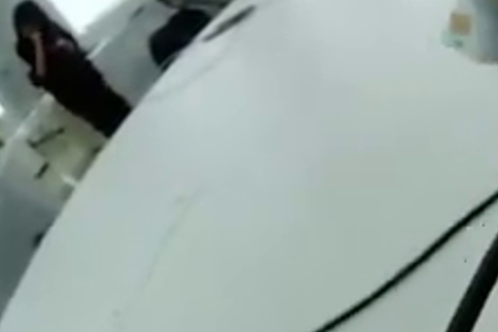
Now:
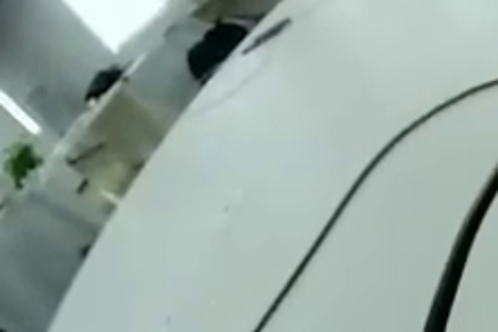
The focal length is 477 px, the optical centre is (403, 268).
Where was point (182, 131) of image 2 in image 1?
[141, 117]
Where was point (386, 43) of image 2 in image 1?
[349, 35]
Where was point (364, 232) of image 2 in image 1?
[318, 225]
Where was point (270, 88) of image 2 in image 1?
[230, 76]
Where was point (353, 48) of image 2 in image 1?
[315, 38]
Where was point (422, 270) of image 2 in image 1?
[375, 266]
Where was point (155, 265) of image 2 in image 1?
[110, 254]
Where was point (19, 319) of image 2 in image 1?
out of view
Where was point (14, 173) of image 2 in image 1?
out of view
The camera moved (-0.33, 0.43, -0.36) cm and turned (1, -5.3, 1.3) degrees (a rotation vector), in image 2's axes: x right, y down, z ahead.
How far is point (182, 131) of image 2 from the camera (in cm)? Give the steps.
Same point in image 1: (141, 117)
Lens distortion: too large to triangulate
Depth by eye ≈ 108.6 cm
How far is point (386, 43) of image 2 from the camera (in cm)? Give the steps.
Same point in image 1: (349, 35)
Lens distortion: too large to triangulate
Depth by eye ≈ 75.9 cm
